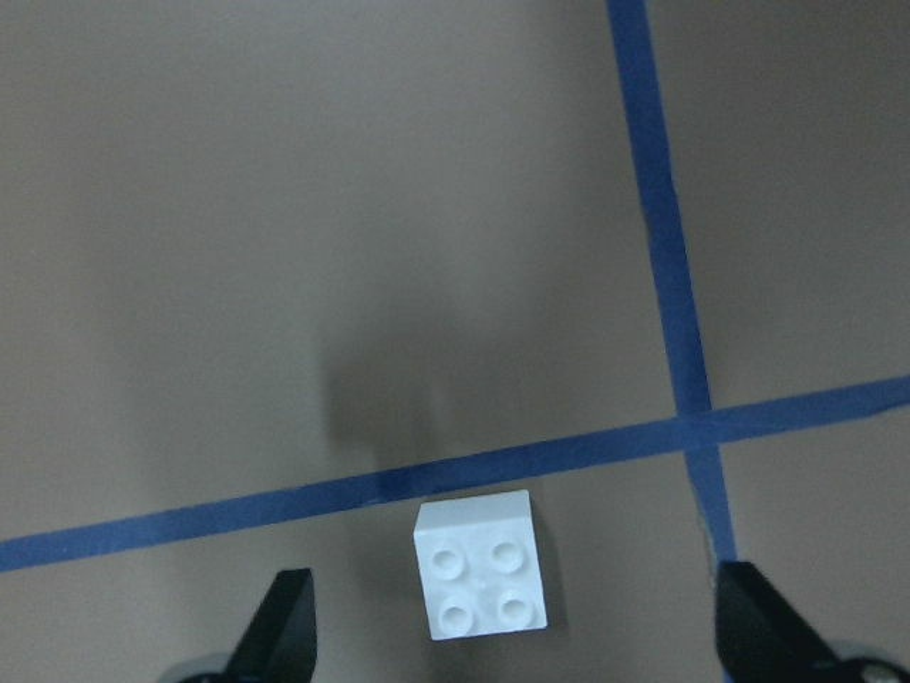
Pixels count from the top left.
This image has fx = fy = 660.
<question>Looking at the block, how wide is it?</question>
<answer>Maybe 0.031 m.</answer>
